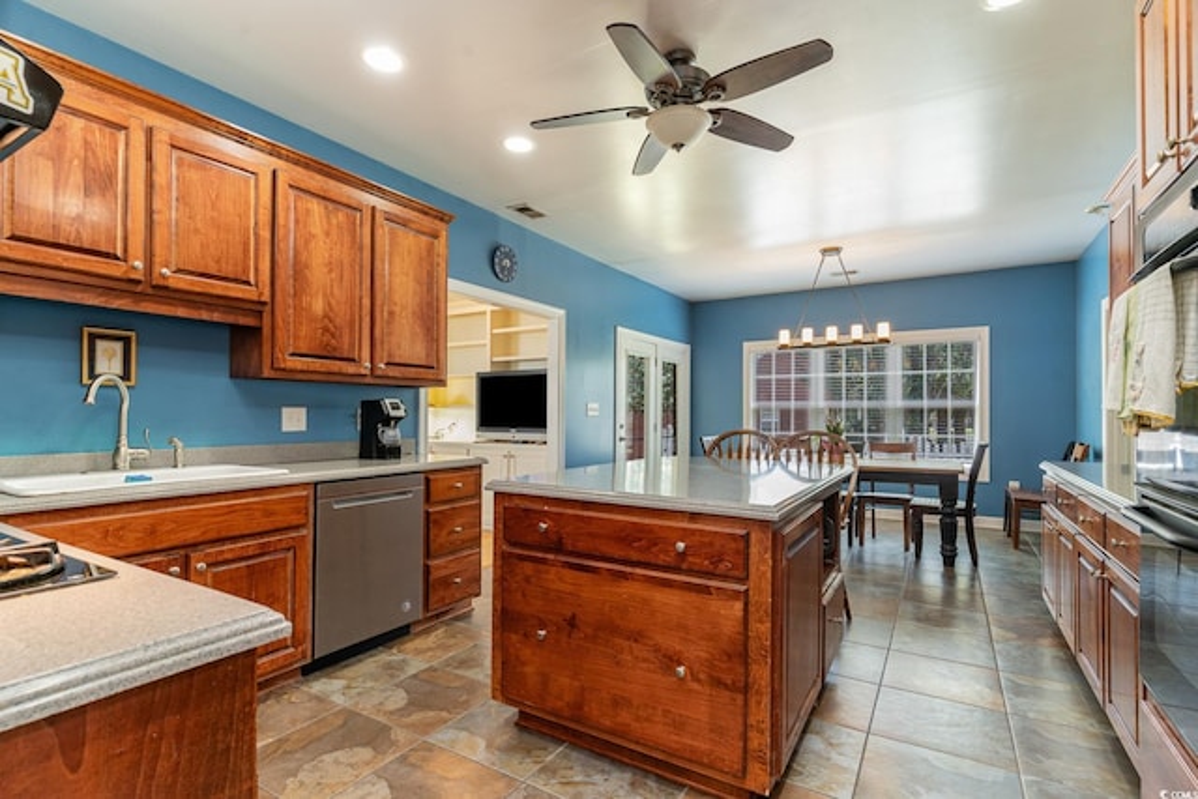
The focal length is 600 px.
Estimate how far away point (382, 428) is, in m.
3.256
